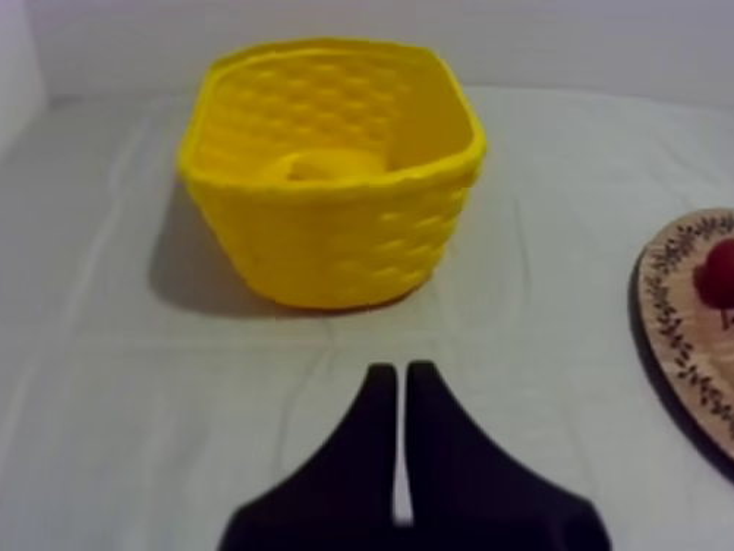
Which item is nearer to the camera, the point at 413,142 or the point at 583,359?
the point at 583,359

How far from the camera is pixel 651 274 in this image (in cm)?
40.0

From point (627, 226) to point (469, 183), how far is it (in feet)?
0.694

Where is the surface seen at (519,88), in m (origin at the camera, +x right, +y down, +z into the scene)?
(0.191, -0.237, 0.671)

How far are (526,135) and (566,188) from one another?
10.2 cm

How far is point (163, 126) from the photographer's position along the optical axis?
0.601 meters

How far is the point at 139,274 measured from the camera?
0.421m

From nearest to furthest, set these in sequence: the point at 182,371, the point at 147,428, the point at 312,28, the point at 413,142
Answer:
the point at 147,428, the point at 182,371, the point at 413,142, the point at 312,28

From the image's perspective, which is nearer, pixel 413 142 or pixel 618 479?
pixel 618 479

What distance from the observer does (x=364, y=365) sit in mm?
359

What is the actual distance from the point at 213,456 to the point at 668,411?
11.22 inches

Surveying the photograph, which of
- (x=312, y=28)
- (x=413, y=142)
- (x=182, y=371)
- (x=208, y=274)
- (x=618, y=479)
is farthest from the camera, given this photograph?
(x=312, y=28)

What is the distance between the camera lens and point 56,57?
626 mm

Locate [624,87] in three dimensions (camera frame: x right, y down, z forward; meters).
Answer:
(0.339, -0.251, 0.665)

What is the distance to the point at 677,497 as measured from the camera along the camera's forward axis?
275 millimetres

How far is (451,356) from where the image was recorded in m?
0.365

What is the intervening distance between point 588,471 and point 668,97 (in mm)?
590

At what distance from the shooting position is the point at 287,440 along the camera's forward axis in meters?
0.316

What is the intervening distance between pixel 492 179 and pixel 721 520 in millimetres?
361

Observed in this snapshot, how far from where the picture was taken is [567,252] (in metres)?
0.442

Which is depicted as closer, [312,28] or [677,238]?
[677,238]

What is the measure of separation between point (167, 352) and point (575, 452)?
10.57 inches

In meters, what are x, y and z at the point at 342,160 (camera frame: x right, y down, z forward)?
(-0.023, -0.106, 0.515)
